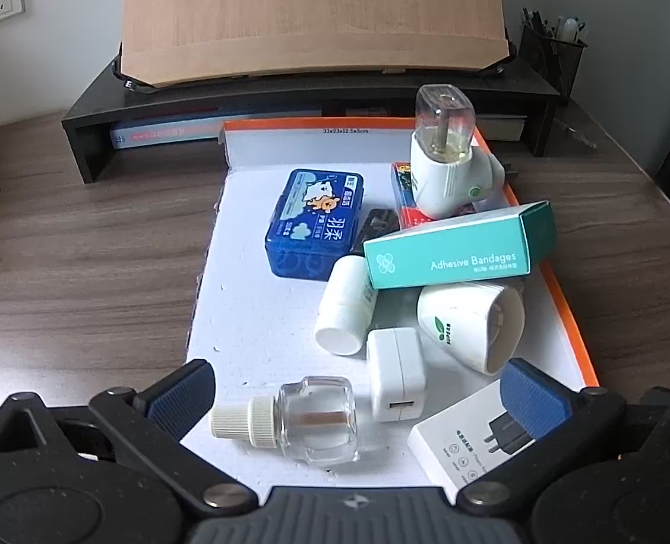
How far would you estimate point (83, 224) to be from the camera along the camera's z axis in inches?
14.26

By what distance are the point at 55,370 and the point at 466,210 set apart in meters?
0.320

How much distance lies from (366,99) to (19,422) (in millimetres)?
379

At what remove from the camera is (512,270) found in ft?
0.696

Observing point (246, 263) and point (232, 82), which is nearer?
point (246, 263)

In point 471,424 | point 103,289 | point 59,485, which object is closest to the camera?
point 59,485

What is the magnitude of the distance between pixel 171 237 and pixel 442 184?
0.218m

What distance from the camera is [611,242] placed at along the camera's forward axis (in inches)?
13.59

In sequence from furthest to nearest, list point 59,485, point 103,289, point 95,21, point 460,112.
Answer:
point 95,21, point 103,289, point 460,112, point 59,485

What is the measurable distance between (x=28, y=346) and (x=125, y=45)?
29.6cm

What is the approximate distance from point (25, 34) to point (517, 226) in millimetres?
670

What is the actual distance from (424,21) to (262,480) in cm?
41.6

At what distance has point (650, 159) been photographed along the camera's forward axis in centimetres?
71.3

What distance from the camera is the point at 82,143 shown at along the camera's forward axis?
37.6 centimetres

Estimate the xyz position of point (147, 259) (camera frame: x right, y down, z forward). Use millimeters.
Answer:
(-150, -10, 333)

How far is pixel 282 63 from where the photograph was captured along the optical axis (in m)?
0.370

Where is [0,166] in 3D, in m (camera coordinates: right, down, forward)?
(-0.439, -0.132, 0.444)

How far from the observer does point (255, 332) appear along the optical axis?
0.933ft

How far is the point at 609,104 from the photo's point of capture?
62.3cm

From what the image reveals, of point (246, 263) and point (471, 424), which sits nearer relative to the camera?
point (471, 424)

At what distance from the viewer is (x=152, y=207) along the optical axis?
375 millimetres

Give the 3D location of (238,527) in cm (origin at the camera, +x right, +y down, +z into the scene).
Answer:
(-1.4, 3.6, 5.4)
